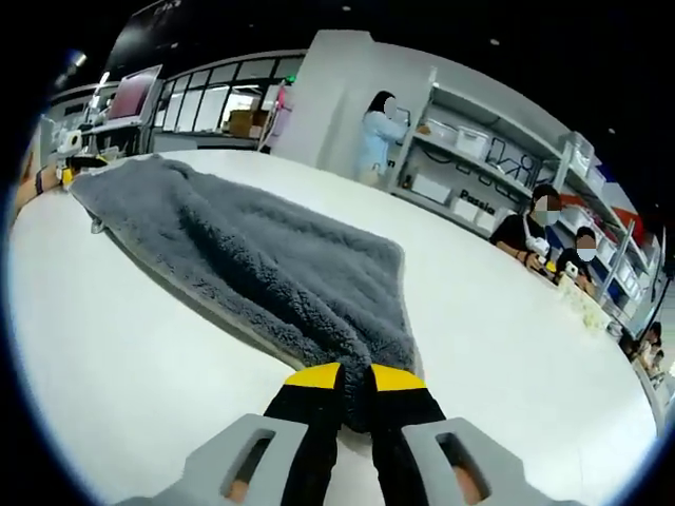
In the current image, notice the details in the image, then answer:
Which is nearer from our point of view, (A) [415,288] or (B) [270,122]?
(A) [415,288]

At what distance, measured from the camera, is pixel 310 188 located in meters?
0.526

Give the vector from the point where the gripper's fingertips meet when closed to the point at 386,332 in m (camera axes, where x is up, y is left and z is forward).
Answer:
(0.012, -0.012, 0.010)

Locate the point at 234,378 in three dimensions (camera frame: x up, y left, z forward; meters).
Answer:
(-0.058, 0.059, 0.092)

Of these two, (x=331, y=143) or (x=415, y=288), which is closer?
(x=415, y=288)

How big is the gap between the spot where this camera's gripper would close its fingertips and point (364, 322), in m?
0.023

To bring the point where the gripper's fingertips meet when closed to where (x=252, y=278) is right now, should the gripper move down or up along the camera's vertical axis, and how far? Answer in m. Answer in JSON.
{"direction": "up", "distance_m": 0.046}

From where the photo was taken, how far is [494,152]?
193.1cm

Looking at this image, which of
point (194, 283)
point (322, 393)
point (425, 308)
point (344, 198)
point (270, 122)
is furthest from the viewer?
point (270, 122)

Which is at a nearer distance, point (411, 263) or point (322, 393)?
point (322, 393)

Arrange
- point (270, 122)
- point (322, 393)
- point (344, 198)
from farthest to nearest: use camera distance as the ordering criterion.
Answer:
point (270, 122)
point (344, 198)
point (322, 393)

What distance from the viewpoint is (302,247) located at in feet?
0.752

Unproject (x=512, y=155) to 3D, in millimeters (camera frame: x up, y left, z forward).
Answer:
(1258, -1860, 1862)

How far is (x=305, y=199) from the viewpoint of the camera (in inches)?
16.15

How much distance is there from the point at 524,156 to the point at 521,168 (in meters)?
0.160

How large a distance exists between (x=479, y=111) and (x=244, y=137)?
293.9 centimetres

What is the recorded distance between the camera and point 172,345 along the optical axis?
0.089 meters

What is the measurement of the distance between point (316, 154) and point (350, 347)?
105.16 inches

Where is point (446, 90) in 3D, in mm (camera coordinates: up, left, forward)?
(1557, -855, 1411)

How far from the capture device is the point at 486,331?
207 mm

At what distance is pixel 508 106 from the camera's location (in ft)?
5.366

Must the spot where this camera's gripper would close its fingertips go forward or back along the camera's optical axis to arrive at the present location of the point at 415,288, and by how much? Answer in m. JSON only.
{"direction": "forward", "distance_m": 0.115}

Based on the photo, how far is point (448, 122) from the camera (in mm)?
1947

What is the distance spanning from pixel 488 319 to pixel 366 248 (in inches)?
6.97

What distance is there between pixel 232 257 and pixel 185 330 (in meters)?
0.063

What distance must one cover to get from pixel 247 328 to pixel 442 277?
26.0 cm

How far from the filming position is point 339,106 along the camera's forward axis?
2159mm
